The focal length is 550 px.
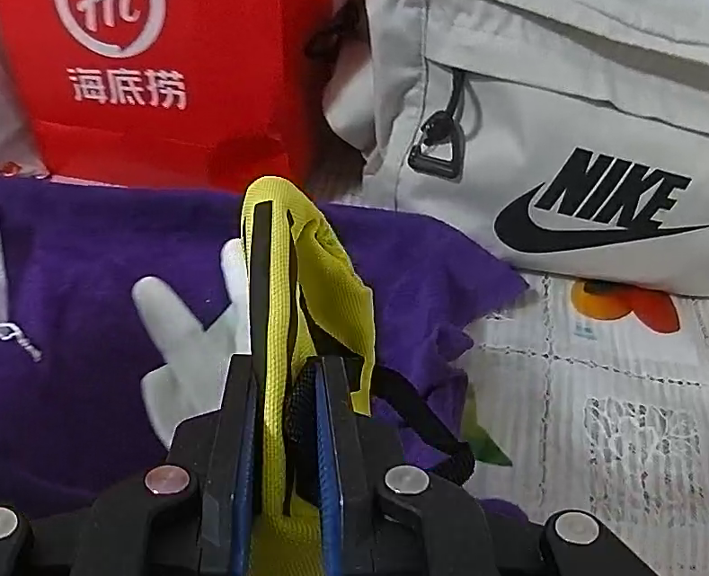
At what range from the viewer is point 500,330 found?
0.328m

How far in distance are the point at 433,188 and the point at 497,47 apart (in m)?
0.093

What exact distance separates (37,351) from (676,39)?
422 millimetres

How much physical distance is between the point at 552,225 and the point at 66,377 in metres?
0.295

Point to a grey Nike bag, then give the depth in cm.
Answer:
[590,124], 28.4 cm

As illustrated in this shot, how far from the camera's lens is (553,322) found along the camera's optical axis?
1.097 feet

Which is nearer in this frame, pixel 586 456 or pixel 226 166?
pixel 586 456

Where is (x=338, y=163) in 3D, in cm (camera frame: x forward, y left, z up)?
(42.7, 1.2, 9.7)

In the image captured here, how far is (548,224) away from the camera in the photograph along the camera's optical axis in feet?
1.046

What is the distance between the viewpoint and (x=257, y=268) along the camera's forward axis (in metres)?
0.127

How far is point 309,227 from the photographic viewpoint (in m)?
0.146

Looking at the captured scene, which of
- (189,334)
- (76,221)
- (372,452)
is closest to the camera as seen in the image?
(372,452)

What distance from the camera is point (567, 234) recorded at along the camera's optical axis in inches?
12.63

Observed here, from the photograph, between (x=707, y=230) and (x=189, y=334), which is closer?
(x=189, y=334)

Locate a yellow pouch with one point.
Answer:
[312,286]

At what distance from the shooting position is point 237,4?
28.2 centimetres

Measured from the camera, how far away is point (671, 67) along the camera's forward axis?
0.890 ft

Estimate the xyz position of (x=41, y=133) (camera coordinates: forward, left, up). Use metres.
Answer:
(0.386, 0.253, 0.123)

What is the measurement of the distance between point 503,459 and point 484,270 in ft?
0.364
